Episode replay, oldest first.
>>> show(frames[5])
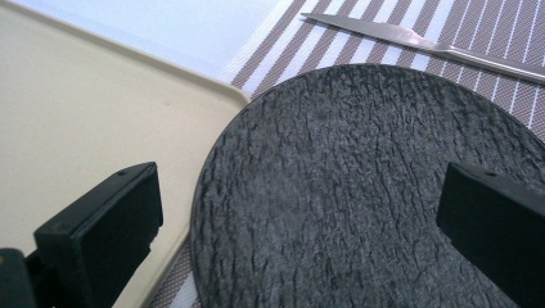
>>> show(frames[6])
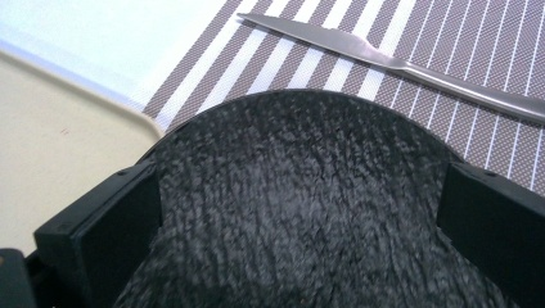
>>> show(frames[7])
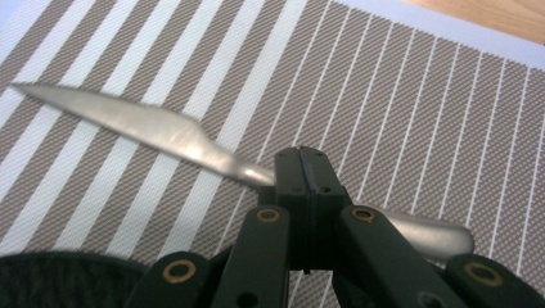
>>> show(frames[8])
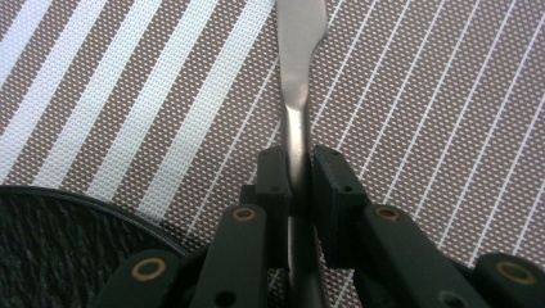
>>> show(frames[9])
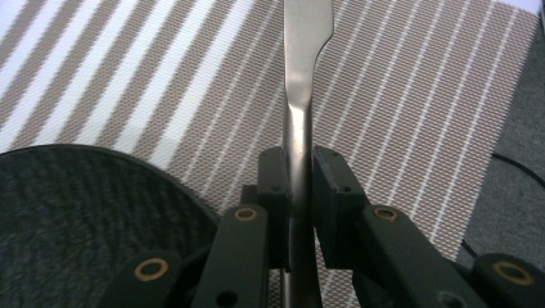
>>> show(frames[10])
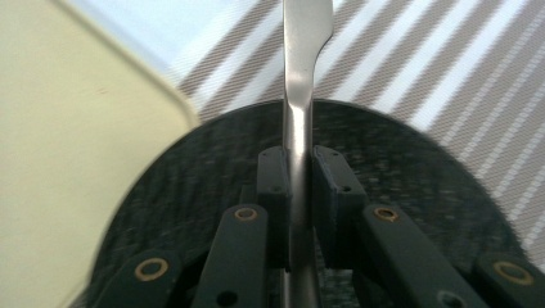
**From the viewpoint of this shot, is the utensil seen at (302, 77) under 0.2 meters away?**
yes

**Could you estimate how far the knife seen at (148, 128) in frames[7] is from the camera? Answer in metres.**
roughly 0.138 meters

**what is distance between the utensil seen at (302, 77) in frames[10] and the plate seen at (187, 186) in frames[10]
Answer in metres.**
roughly 0.085 meters

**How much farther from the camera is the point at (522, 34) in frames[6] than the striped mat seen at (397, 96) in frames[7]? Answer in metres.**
0.056 meters

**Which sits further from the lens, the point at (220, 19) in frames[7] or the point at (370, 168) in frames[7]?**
the point at (220, 19) in frames[7]

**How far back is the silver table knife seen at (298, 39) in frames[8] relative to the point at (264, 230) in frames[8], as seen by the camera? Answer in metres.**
roughly 0.029 meters

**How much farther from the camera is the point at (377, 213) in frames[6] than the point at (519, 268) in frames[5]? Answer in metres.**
0.082 meters

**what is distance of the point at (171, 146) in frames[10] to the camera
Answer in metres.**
roughly 0.147 meters

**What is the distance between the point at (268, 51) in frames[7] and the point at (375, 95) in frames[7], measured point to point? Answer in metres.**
roughly 0.062 meters

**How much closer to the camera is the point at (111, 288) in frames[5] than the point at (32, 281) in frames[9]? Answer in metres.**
0.069 meters

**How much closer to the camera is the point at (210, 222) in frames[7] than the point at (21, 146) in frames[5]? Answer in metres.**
0.097 meters

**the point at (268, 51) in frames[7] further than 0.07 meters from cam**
yes

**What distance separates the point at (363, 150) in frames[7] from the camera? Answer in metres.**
roughly 0.138 meters

